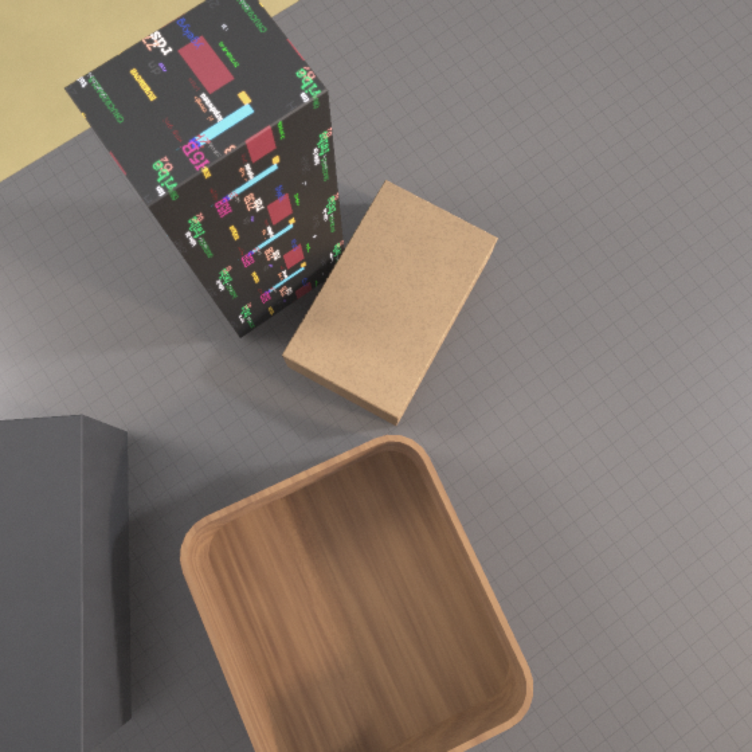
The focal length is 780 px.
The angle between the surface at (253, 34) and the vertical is 90 degrees.
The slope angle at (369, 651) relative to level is 0 degrees.
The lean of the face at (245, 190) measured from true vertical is 0 degrees.
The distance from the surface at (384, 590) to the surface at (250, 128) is 0.32 m.
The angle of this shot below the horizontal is 79 degrees.
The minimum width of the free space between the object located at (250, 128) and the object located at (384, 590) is 0.11 m.
